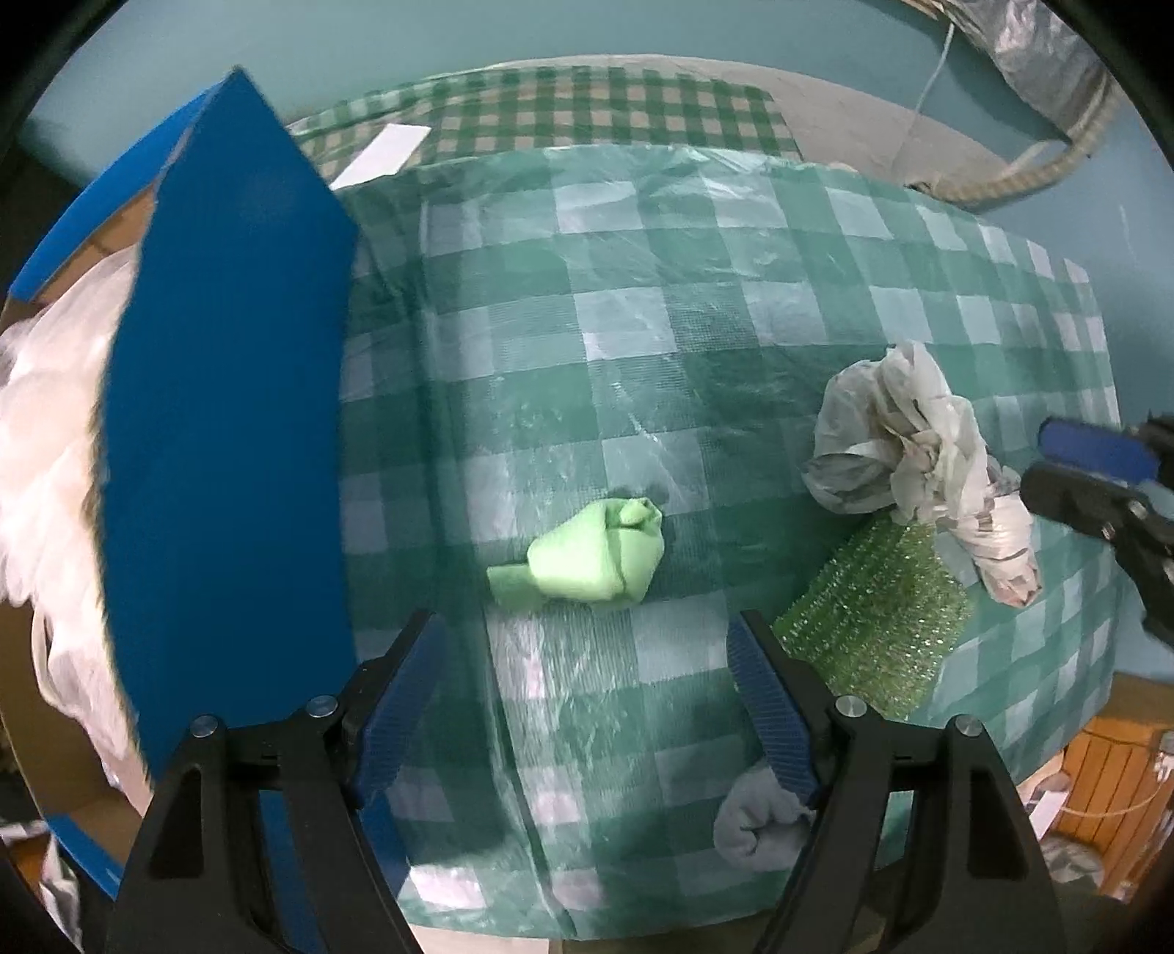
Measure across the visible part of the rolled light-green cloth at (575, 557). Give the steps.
Actual span ≈ 2.7 cm
Edge pixels: (574, 514), (577, 603)
Span in pixels = √((577 - 574)² + (603 - 514)²) = 89 px
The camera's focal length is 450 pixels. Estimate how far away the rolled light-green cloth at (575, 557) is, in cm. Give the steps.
Depth = focal length × actual span / span in pixels = 450 × 2.7 / 89 = 13.7 cm
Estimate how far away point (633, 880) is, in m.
0.149
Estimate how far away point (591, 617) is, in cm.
15.8
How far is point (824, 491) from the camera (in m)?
0.143
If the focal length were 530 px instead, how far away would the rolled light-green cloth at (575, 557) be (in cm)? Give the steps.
Depth = focal length × actual span / span in pixels = 530 × 2.7 / 89 = 16.1 cm
